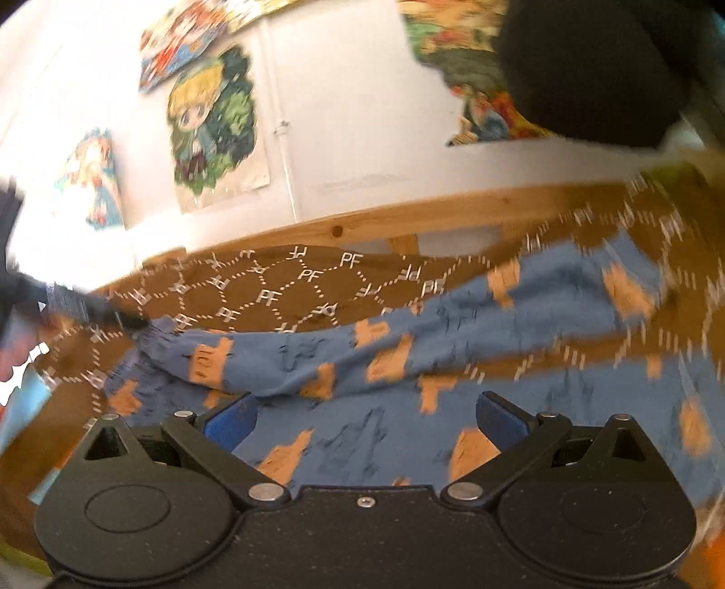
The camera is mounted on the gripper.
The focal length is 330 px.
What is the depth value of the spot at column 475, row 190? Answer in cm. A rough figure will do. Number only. 56
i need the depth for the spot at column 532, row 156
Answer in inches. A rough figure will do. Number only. 20
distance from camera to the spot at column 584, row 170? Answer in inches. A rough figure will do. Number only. 19
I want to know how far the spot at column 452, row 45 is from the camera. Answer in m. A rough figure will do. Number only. 0.47
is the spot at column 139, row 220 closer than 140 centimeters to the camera Yes.
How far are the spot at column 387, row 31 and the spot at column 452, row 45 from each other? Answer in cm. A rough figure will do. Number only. 13
